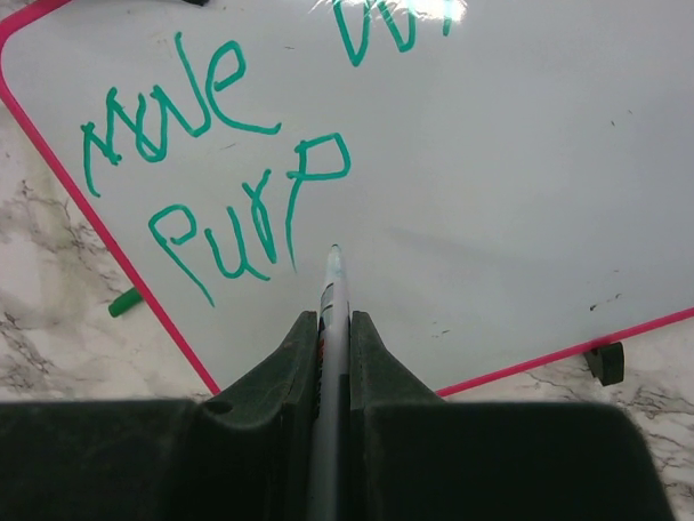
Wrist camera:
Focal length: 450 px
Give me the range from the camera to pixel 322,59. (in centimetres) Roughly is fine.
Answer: 19 centimetres or so.
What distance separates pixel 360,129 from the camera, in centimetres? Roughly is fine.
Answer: The depth is 21 centimetres.
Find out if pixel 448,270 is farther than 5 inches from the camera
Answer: yes
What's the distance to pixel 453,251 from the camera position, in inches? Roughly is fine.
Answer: Depth: 9 inches.
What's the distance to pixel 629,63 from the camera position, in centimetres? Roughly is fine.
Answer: The camera is 19 centimetres from pixel 629,63.
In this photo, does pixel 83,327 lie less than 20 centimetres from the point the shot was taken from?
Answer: no
